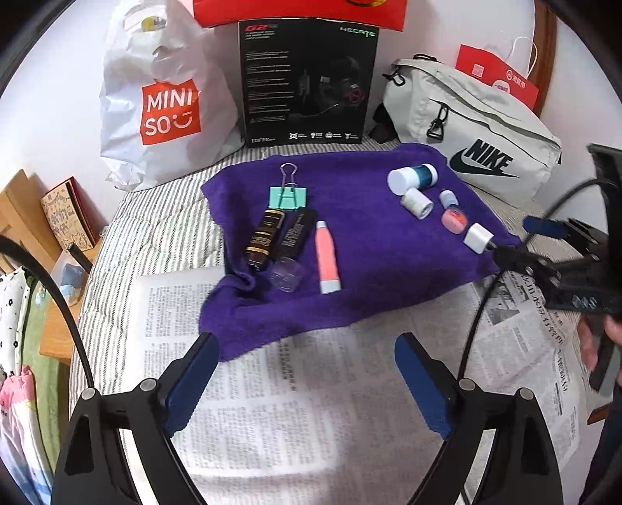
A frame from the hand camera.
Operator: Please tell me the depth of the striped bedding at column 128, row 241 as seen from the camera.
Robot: About 25 cm
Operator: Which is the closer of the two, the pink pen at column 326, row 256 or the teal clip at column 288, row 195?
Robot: The pink pen
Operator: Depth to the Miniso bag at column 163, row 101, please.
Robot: About 20 cm
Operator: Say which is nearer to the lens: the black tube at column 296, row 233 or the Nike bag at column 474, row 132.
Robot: The black tube
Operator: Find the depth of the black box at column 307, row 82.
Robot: About 29 cm
